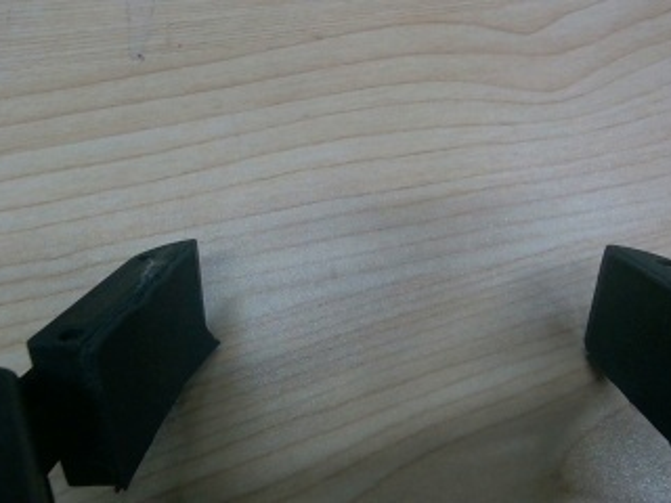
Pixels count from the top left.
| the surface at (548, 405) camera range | 92mm |
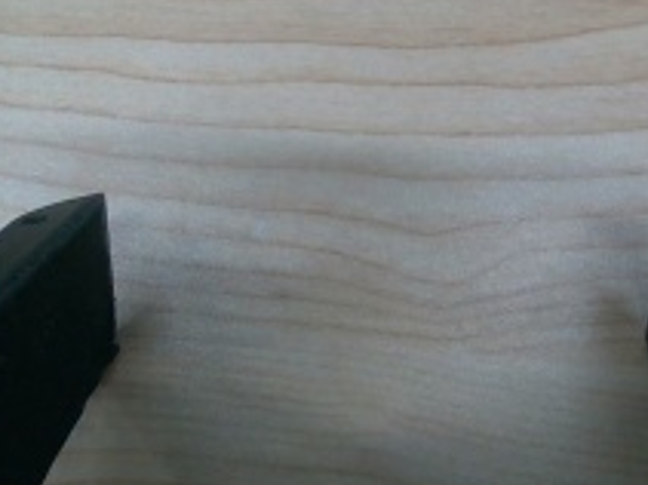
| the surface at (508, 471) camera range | 96mm |
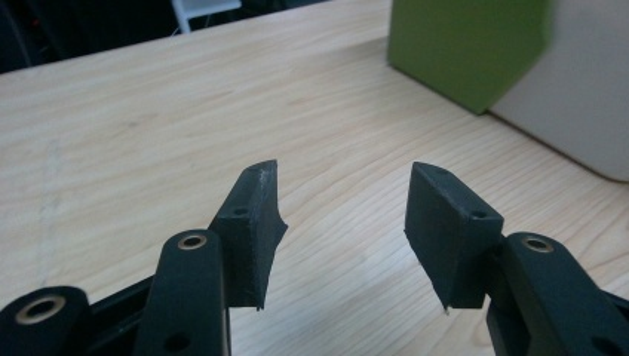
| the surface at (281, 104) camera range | 288mm |
